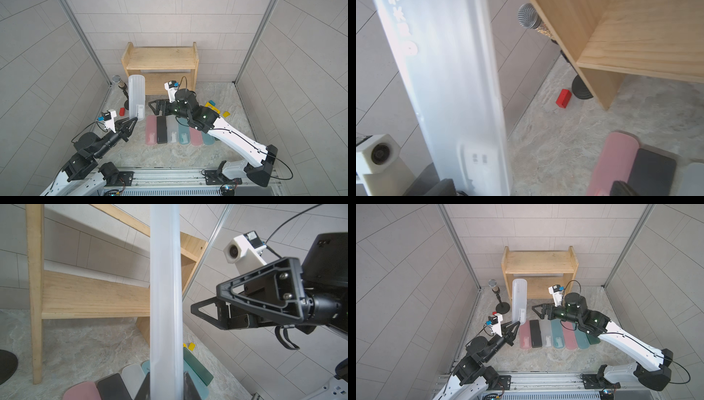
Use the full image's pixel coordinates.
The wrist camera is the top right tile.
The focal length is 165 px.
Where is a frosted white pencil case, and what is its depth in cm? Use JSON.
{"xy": [441, 64], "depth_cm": 11.7}
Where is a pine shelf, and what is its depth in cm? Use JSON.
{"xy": [673, 34], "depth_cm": 25.2}
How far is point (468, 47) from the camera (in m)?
0.112
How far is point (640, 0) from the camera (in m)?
0.325
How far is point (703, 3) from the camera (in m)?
0.245
